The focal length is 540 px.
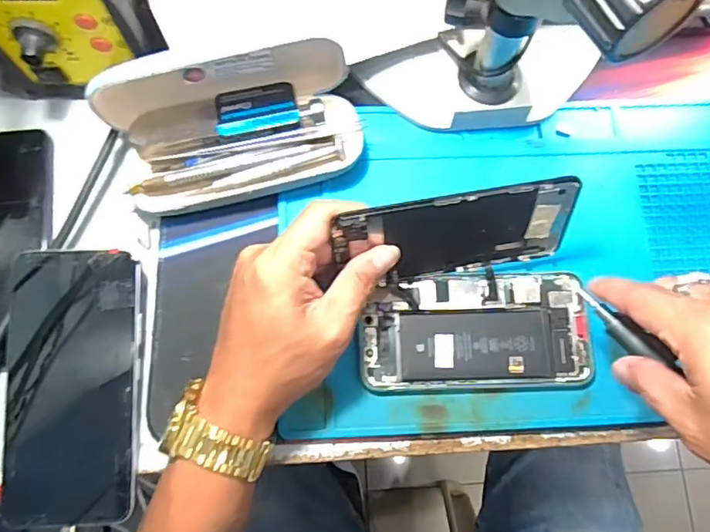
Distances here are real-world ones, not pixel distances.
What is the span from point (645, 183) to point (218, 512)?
35.3 centimetres

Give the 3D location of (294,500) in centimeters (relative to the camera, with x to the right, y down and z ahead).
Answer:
(-5.9, 23.0, 52.5)

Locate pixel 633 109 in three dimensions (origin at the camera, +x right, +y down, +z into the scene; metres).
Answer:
(0.207, -0.117, 0.392)

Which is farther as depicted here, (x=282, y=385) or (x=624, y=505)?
(x=624, y=505)

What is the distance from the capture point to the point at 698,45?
408 mm

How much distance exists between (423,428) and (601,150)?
9.36 inches

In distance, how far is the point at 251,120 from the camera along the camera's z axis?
36.4 centimetres

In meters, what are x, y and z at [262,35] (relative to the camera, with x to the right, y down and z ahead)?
(-0.063, -0.159, 0.374)

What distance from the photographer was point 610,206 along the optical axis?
373 mm

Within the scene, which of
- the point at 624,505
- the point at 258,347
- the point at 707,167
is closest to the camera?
the point at 258,347

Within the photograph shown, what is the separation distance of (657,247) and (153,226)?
0.352m

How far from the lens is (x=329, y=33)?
0.376m

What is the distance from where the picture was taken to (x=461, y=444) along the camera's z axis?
0.340 m

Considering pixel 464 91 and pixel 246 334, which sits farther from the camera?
pixel 464 91

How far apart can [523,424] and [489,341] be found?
5.8 cm

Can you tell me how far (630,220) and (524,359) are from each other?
5.08 inches

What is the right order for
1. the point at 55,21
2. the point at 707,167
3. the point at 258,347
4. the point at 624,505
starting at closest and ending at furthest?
the point at 258,347
the point at 55,21
the point at 707,167
the point at 624,505

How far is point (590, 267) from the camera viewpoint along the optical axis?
0.362m

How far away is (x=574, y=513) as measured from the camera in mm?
470

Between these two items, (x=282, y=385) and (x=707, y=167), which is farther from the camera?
(x=707, y=167)

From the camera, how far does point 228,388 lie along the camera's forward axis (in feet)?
0.965

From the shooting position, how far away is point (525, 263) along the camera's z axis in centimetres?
35.9

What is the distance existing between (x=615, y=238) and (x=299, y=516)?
1.263 ft
